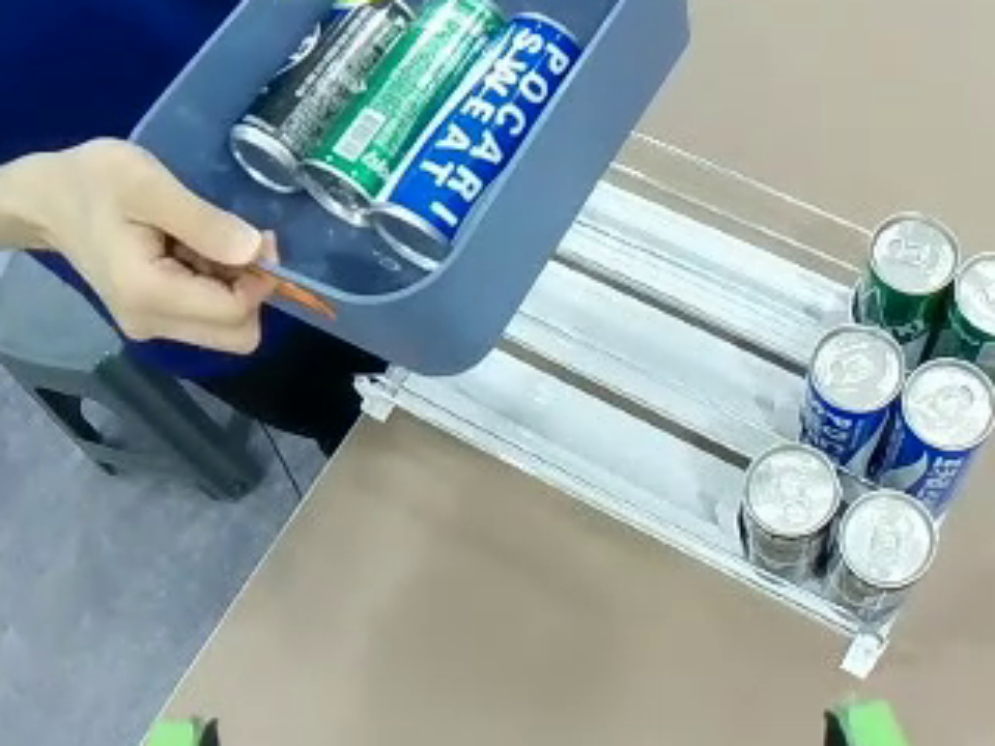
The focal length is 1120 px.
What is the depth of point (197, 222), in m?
0.49
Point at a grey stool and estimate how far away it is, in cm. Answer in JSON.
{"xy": [48, 337], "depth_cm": 140.6}
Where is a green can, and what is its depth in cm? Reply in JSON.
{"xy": [359, 156], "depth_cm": 54.3}
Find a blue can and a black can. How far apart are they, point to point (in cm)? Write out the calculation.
Blue can: at (471, 141), depth: about 54.1 cm
Black can: at (352, 35), depth: about 56.9 cm
Gap in the image plane: about 9.2 cm
Depth gap = 56.9 - 54.1 = 2.8 cm
Total distance = sqrt(gap in the image plane^2 + depth gap^2) = sqrt(9.2^2 + 2.8^2) = 9.6 cm
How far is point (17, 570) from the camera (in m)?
1.73
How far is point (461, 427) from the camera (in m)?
0.75
